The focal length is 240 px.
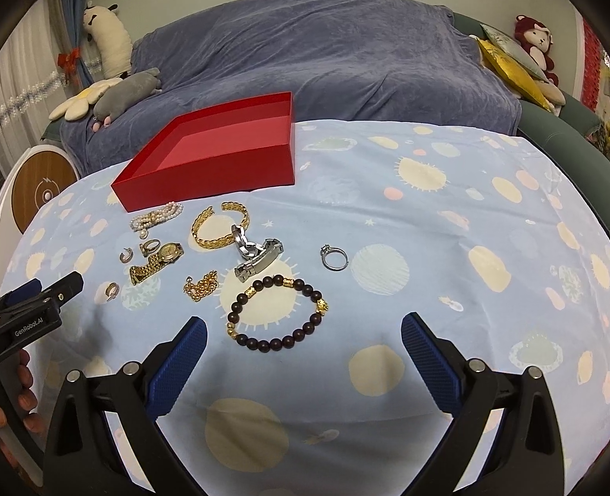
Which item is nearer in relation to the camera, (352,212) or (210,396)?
(210,396)

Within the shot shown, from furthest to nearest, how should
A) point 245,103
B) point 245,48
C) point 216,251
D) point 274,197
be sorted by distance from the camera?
point 245,48 > point 245,103 > point 274,197 > point 216,251

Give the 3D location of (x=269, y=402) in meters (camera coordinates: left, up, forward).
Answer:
(0.021, -0.094, 0.124)

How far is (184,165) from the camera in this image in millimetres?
227

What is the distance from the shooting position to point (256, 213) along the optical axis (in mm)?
237

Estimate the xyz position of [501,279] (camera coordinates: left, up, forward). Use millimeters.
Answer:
(-169, -28, 156)

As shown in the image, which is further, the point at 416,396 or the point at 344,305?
the point at 344,305

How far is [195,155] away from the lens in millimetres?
345

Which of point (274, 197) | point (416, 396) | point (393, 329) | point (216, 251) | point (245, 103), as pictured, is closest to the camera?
point (416, 396)

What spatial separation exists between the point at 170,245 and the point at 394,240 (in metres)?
0.21

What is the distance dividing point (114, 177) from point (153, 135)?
57.1cm

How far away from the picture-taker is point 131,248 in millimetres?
222

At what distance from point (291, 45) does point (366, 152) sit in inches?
40.18

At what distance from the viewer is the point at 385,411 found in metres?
0.11

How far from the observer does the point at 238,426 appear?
113 millimetres

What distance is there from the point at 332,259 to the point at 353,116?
73.1 centimetres

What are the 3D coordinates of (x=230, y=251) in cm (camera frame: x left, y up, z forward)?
(6.6, -0.3, 20.8)

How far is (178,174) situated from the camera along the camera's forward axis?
0.23 m

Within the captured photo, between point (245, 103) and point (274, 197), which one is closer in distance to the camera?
point (274, 197)

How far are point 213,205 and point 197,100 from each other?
76.1 cm

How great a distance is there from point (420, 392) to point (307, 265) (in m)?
0.13

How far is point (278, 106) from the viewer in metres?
0.39

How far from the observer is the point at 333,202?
0.772 ft
